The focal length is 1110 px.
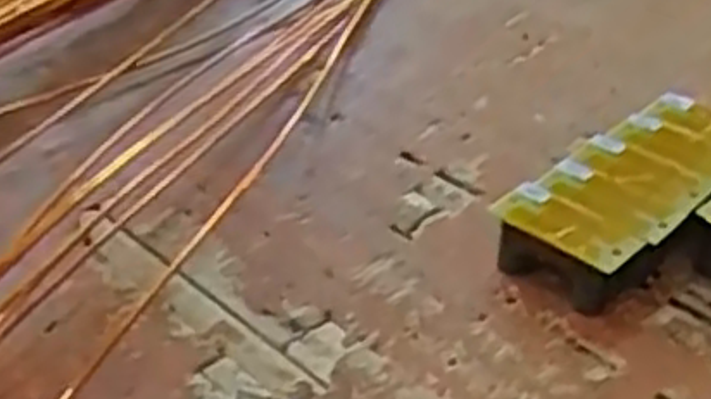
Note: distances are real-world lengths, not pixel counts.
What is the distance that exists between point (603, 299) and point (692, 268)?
0.057 m

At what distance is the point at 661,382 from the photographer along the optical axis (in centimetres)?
51.1

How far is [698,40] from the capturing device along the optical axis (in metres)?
0.774

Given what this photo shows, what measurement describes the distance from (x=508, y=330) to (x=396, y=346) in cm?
5.5

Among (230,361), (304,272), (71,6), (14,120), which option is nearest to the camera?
(230,361)

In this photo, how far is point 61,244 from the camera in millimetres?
549

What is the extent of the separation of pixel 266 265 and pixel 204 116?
0.125m

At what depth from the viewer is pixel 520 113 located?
69.9 cm

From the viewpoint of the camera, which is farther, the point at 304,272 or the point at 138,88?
the point at 138,88

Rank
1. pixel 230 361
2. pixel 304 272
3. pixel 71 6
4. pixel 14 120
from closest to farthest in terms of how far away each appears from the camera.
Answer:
pixel 230 361, pixel 304 272, pixel 14 120, pixel 71 6

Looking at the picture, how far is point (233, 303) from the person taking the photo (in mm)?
547

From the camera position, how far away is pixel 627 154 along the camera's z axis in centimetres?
60.0

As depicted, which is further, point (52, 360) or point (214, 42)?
point (214, 42)

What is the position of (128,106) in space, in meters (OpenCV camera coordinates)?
(-0.143, -0.059, 0.699)

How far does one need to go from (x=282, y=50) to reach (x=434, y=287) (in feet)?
0.807

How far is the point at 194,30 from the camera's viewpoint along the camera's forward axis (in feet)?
2.474

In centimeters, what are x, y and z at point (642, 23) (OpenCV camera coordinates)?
(20.2, -12.4, 79.3)

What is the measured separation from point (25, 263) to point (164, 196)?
8.8 centimetres

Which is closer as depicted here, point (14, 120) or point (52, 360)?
point (52, 360)

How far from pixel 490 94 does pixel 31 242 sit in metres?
0.313

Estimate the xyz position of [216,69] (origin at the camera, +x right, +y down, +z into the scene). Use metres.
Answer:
(-0.088, -0.082, 0.707)

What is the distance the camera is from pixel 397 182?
0.633m

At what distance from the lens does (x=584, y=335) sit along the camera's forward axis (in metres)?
0.534
